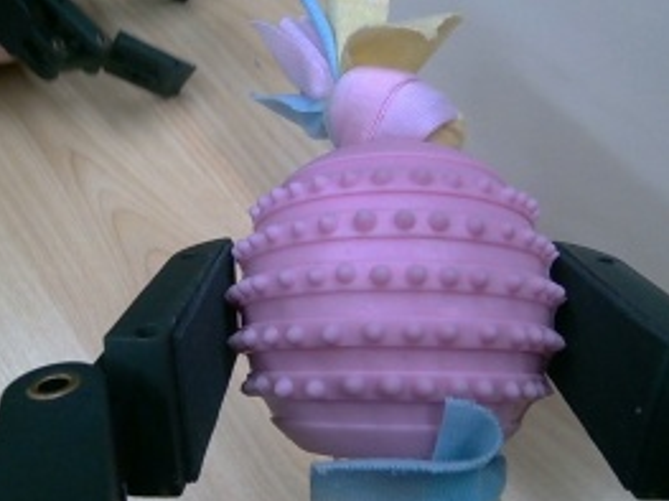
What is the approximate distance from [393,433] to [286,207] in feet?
0.122

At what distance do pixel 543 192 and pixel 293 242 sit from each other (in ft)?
0.500

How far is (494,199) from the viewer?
8.3cm

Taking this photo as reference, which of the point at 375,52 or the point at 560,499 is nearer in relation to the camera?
the point at 375,52

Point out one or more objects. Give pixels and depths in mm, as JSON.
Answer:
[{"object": "pink studded rubber ball toy", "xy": [393, 306], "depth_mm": 74}]

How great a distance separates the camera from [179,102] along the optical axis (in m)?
0.299

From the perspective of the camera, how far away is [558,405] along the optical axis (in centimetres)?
21.6

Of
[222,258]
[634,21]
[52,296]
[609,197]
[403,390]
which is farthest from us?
[52,296]

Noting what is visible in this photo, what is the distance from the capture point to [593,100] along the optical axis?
0.165m

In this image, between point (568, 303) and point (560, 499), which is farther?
point (560, 499)

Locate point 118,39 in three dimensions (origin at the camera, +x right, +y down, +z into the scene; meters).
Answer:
(-0.103, -0.100, 0.266)

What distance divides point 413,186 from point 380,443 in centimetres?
3.6

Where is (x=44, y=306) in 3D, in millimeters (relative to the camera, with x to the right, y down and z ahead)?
(-128, 25, 247)

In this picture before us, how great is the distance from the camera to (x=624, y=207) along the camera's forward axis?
17.8 cm

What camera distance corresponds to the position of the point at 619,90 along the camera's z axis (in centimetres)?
15.5

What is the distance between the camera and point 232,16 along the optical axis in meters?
0.328

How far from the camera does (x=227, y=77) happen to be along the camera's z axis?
30.6 centimetres

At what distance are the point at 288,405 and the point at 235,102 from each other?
0.244 metres
